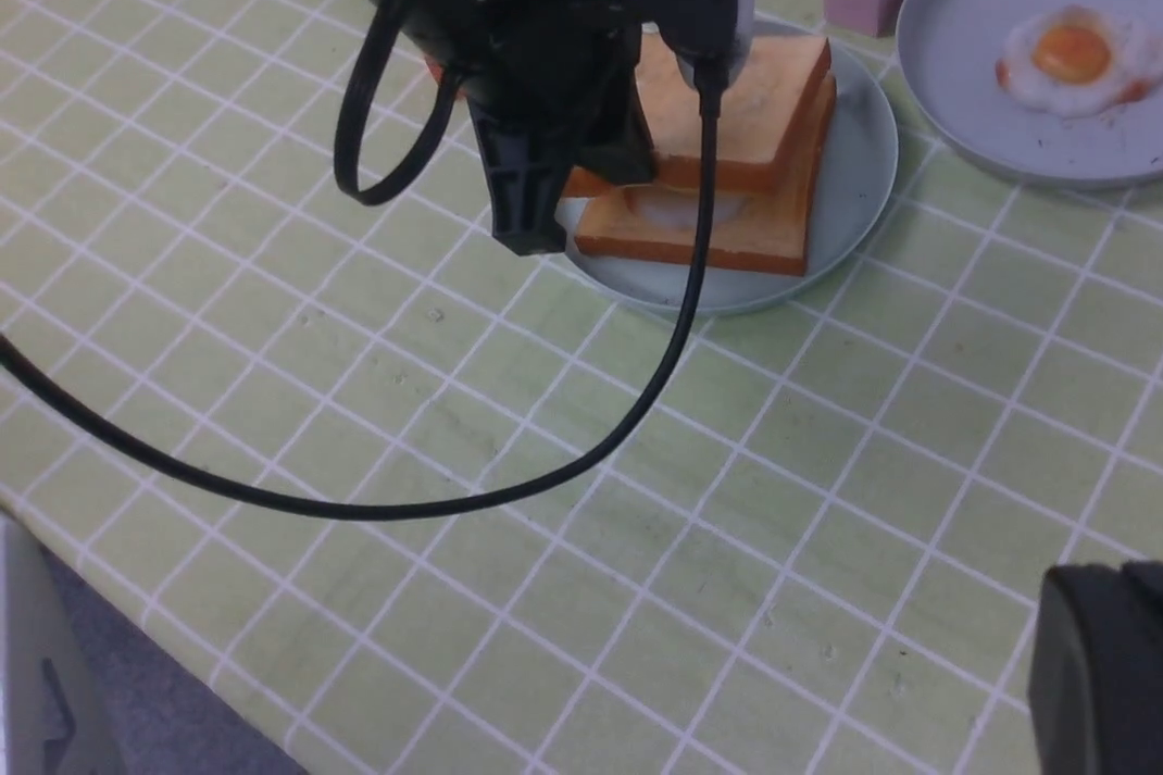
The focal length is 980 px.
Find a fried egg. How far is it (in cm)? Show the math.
Location: (1084, 64)
Edges: (1005, 48), (1162, 81)
Size in pixels = sqrt((1162 - 1005)^2 + (81 - 48)^2) = 160 px
Actual size: about 8.1 cm
Distance from the camera = focal length * actual size / size in pixels = 980 * 8.1 / 160 = 49.6 cm
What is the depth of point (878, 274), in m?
0.48
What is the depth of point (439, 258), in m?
0.52
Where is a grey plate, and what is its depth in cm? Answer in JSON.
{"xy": [1123, 148], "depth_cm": 49.4}
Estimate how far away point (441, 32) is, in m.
0.32
